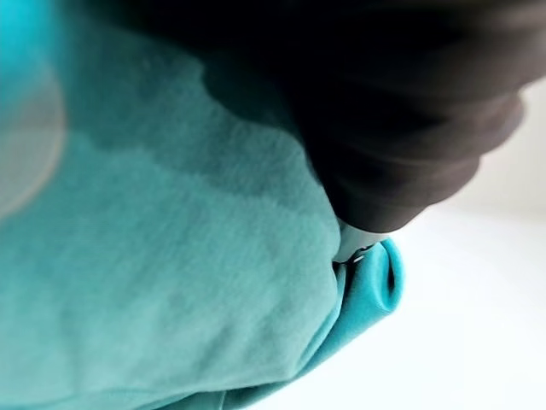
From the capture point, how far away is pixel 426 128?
0.215 feet

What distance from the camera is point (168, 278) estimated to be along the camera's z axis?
67 millimetres

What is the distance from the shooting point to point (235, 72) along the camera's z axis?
0.212 ft

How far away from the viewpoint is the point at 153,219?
6.4 cm

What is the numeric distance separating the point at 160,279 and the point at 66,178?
0.099 ft

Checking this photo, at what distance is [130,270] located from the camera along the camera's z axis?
63mm

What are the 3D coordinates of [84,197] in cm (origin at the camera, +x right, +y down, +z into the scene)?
(-4.3, -0.5, 5.9)

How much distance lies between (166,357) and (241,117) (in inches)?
2.71

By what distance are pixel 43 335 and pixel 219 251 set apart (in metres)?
0.042

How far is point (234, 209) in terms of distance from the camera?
0.229 ft

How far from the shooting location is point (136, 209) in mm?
63

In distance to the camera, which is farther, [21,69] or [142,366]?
[142,366]

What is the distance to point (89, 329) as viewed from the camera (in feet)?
0.207

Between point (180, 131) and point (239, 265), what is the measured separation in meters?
0.037

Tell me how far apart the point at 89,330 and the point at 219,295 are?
3.1cm

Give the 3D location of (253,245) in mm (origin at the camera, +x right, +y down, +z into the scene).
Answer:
(-7, 7, 73)

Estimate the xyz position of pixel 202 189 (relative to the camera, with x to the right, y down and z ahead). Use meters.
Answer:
(-0.019, -0.008, 0.067)

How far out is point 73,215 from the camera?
2.32 inches
